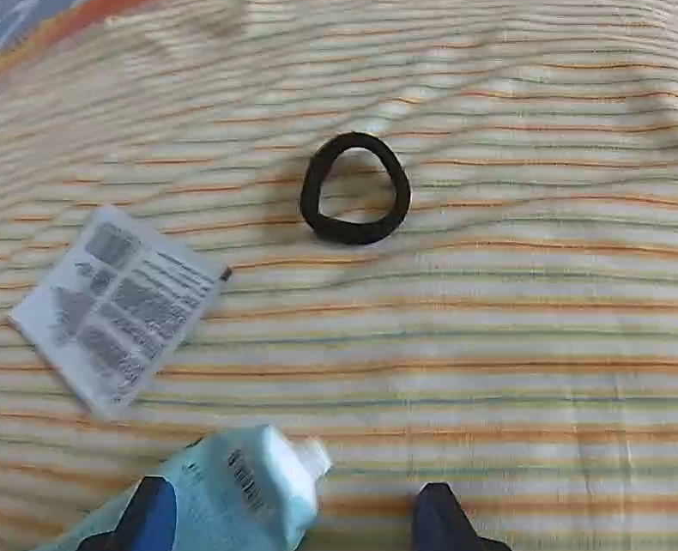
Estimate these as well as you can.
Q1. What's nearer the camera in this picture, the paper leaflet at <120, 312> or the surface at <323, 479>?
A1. The surface at <323, 479> is in front.

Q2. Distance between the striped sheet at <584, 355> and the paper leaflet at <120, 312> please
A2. They're about 0.142 metres apart.

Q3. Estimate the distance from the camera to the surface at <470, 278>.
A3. Roughly 0.145 metres from the viewpoint.

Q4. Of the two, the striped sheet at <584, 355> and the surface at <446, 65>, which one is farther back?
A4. The surface at <446, 65>, by depth.

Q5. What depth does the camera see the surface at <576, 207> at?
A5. Looks like 0.150 metres.

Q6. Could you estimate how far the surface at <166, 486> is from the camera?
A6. Close to 0.101 metres.

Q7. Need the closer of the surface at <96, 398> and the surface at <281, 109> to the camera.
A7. The surface at <96, 398> is the nearer one.

